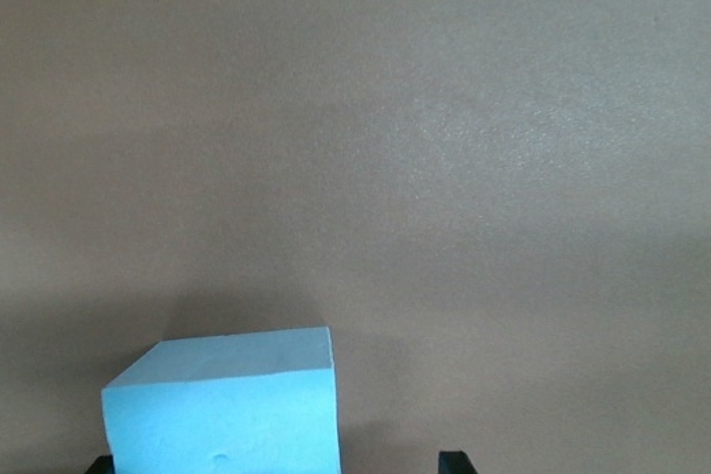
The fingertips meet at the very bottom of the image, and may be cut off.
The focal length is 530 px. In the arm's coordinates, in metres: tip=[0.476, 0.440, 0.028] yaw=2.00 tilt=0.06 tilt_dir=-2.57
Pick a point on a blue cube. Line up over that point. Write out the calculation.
Blue cube: pixel (227, 465)
Where the gripper would land: (283, 462)
Gap right in the image ≈ -0.012 m
Gap up in the image ≈ 0.012 m
Image right, in the arm's axes = (cos(yaw), sin(yaw)) = (cos(2.00), sin(2.00)) = (-0.416, 0.909)
Image up, in the arm's axes = (-sin(yaw), cos(yaw)) = (-0.909, -0.416)
Move = gap right × image right + gap up × image up = -0.012 × (-0.416, 0.909) + 0.012 × (-0.909, -0.416) = (-0.006, -0.016) m
New position = tip + move = (0.476, 0.440) + (-0.006, -0.016) = (0.470, 0.424) m
Distance to move = √((-0.006)² + (-0.016)²) = 0.017 m
Already lined up (within 0.02 m)? 0.017 < 0.02, so yes
